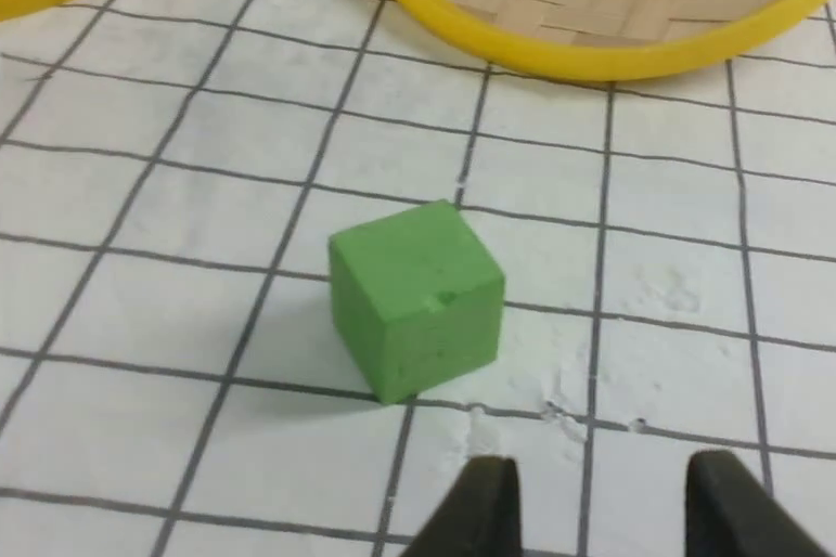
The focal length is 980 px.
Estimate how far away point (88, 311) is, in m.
0.268
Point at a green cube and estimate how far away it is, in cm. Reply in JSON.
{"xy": [413, 267], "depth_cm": 24.6}
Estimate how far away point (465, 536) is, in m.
0.094
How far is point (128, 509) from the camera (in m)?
0.228
